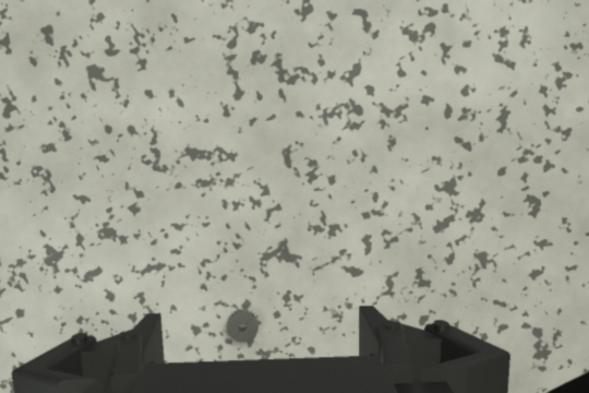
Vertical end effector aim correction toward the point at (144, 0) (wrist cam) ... up
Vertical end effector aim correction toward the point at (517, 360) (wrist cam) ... down
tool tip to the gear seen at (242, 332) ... 9 inches
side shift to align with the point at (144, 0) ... left by 3 inches
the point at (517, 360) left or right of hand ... right
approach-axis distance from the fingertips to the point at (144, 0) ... 8 inches
